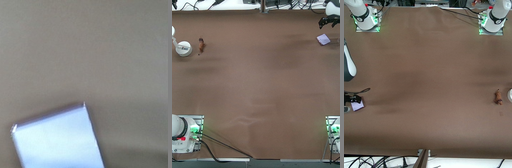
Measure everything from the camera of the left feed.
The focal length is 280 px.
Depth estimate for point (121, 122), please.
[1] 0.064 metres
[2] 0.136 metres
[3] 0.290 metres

[3]

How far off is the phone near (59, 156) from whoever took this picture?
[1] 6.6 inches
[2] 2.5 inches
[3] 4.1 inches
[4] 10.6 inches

[4]

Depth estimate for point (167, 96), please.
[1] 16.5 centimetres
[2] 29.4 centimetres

[2]

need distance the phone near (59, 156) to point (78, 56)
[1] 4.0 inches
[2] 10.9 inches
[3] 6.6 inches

[1]

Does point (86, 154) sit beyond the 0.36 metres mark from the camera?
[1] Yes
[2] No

[2]

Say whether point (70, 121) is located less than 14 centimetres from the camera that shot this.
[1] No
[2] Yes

[1]

